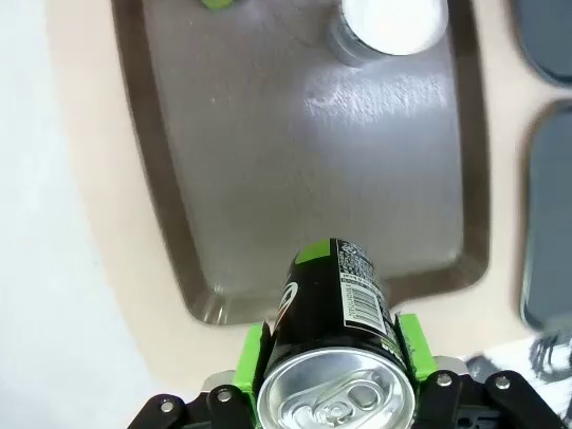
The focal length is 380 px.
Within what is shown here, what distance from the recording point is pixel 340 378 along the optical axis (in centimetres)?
10.3

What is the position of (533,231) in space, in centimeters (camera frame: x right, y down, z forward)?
(24.9, 1.4, 32.9)

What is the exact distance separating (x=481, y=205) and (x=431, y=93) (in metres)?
0.11

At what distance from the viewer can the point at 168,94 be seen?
12.03 inches

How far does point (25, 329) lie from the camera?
40.9cm

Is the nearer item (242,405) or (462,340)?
(242,405)

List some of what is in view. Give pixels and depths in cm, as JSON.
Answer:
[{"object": "slim can", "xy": [330, 299], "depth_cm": 12.7}]

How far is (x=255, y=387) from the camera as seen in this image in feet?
0.35

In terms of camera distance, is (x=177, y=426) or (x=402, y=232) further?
(x=402, y=232)

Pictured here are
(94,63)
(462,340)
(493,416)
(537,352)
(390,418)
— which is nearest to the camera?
(493,416)

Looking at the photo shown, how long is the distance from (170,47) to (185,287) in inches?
8.52

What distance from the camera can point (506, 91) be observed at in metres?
0.29

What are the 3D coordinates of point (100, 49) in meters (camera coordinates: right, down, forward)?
(-0.166, -0.149, 0.294)

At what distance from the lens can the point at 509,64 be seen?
282mm

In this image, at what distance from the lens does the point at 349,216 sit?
33.5 centimetres

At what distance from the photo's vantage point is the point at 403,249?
343mm

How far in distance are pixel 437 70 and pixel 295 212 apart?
0.17m

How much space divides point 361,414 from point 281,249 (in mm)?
247
